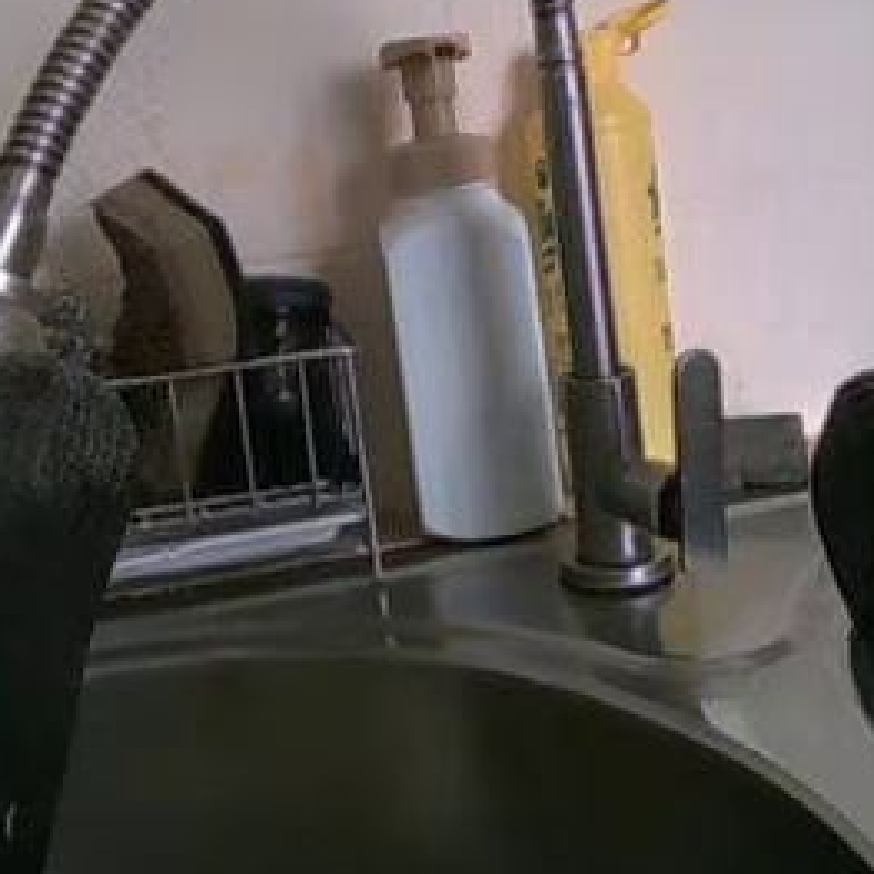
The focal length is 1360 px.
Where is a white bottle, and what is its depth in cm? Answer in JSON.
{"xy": [460, 267], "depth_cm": 48.9}
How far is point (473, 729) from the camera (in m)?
0.413
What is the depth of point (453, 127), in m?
0.511
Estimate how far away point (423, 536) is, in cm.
51.0
